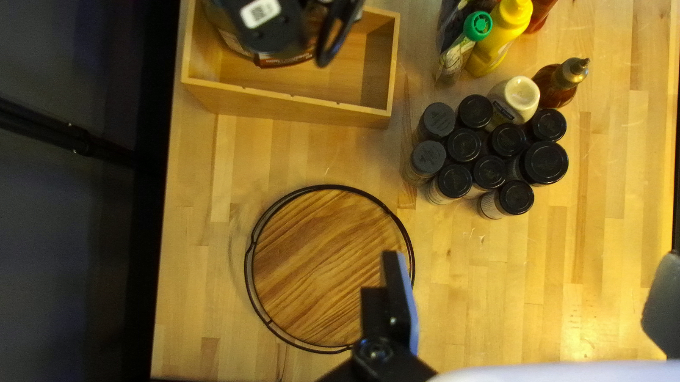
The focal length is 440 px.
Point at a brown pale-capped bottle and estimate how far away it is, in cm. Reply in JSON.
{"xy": [557, 78], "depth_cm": 53.6}
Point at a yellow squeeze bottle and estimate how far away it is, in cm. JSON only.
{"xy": [498, 45], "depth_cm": 57.7}
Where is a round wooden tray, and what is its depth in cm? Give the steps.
Pixel: (323, 233)
Endpoints: (266, 323), (380, 202)
Apparent size = √((380 − 266)² + (323 − 202)²) = 166 px
Actual size ≈ 24.4 cm
Distance from the camera = focal length × actual size ÷ apparent size = 440 × 24.4 ÷ 166 = 64.7 cm
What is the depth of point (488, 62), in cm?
62.8
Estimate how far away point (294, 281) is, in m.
0.65
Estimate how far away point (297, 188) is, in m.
0.68
